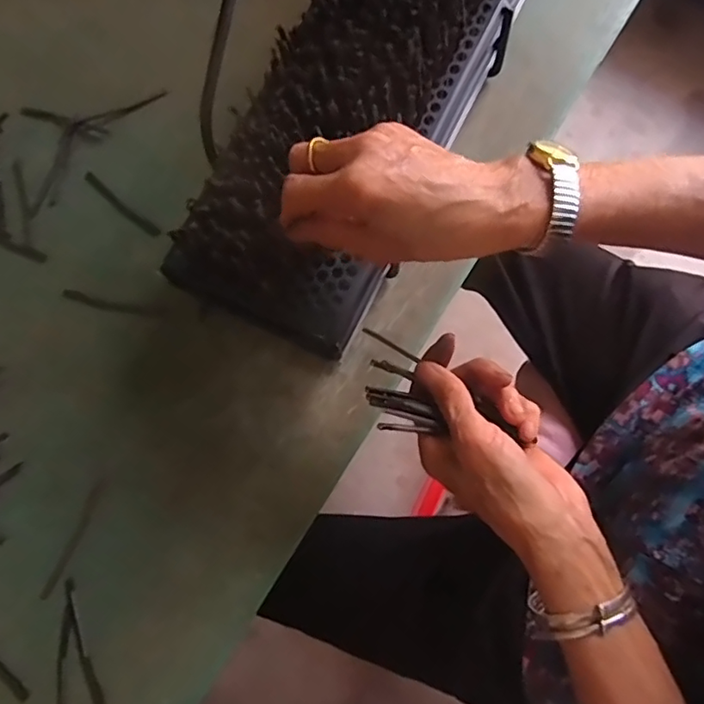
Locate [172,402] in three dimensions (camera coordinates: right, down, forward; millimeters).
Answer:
(-153, 43, 482)

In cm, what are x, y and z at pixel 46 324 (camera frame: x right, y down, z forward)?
(-27.3, -2.5, 50.5)

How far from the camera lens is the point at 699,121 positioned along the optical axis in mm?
1207

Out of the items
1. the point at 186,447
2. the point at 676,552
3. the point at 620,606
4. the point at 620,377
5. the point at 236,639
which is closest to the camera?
the point at 620,606

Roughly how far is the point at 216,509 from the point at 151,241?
0.809 ft

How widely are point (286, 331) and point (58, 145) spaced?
1.019 ft

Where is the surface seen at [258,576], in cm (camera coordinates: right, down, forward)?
(-7.3, 17.4, 43.5)

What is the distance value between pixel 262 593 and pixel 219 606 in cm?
3.4

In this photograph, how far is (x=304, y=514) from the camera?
45.2cm

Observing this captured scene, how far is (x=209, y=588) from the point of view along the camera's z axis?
43.4 centimetres

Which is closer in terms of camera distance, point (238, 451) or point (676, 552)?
point (676, 552)

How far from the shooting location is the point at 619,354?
21.00 inches

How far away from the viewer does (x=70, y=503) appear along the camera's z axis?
460 mm

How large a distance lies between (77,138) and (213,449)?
327 millimetres

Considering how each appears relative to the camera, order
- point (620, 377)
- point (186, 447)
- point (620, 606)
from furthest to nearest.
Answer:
point (620, 377), point (186, 447), point (620, 606)

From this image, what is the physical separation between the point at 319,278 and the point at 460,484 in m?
0.177

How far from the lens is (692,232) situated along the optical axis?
335 mm

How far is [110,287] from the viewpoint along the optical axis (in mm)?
507

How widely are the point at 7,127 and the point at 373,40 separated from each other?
0.378 meters

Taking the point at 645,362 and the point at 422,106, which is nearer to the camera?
the point at 422,106

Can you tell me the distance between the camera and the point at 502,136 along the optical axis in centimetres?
53.8

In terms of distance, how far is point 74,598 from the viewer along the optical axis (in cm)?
44.1
